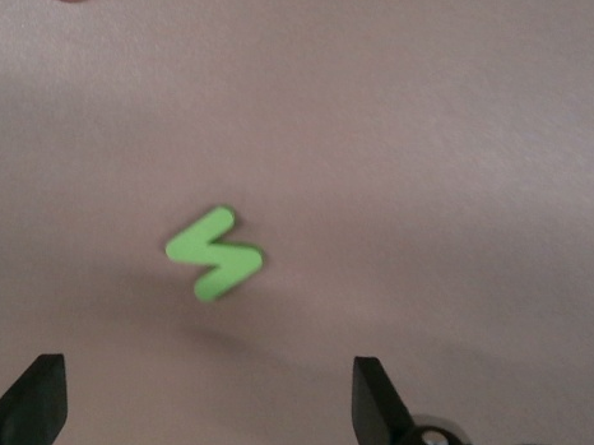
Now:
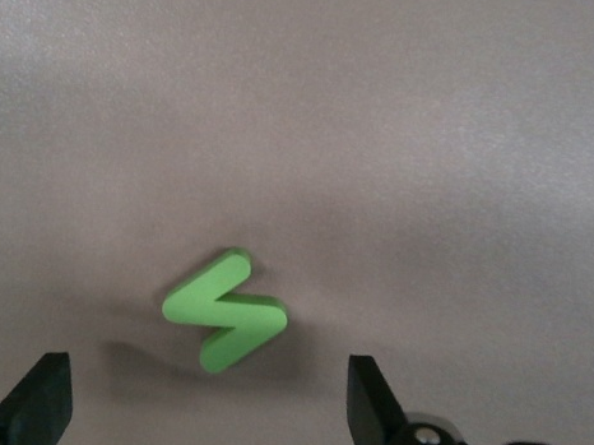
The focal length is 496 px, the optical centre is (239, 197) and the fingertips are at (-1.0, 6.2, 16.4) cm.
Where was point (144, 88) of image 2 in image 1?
[153, 81]
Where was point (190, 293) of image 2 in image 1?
[187, 239]
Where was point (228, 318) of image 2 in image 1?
[215, 257]
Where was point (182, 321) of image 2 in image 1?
[180, 259]
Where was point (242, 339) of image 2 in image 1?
[226, 274]
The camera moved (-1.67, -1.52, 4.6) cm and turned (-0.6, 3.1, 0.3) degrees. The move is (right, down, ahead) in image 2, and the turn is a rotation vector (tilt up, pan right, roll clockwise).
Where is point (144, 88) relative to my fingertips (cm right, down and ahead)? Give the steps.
Match in image 1: (153, 81)
Lens distortion: small
Corrected for the turn = (153, 81) rotated by (0.6, -3.1, -0.3) degrees = (124, 75)
Disparity in x = 124 − 144 = -20 px
Pixels from centre = 124 − 239 = -115 px
Depth = (focal length × move right − pixels from centre × move ahead) / disparity = (496 × (-1.67) − (-115) × 4.6) / (-20) = (-828.32 − (-529)) / (-20) = -299.32 / (-20) = 15.0 cm
Right of the camera = (x − centre x) × depth / focal length = (144 − 239) × 15.0 / 496 = -2.9 cm
Down from the camera = (y − centre y) × depth / focal length = (88 − 197) × 15.0 / 496 = -3.3 cm
Offset = (right, down, depth) − fingertips = (-2.9, -3.3, 15.0) − (-1.0, 6.2, 16.4) = (-1.9, -9.5, -1.4) cm
Would the fingertips close on that exact spot? no
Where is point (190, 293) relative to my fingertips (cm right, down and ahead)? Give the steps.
Match in image 1: (187, 239)
Lens distortion: small
Corrected for the turn = (187, 239) rotated by (0.6, -3.1, -0.3) degrees = (160, 234)
Disparity in y = 234 − 293 = -59 px
Pixels from centre = 234 − 197 = 37 px
Depth = (focal length × move down − pixels from centre × move ahead) / disparity = (496 × (-1.52) − 37 × 4.6) / (-59) = (-753.92 − 170.2) / (-59) = -924.12 / (-59) = 15.7 cm
Right of the camera = (x − centre x) × depth / focal length = (190 − 239) × 15.7 / 496 = -1.6 cm
Down from the camera = (y − centre y) × depth / focal length = (293 − 197) × 15.7 / 496 = 3.0 cm
Offset = (right, down, depth) − fingertips = (-1.6, 3.0, 15.7) − (-1.0, 6.2, 16.4) = (-0.6, -3.2, -0.7) cm
Would the fingertips close on that exact spot? no
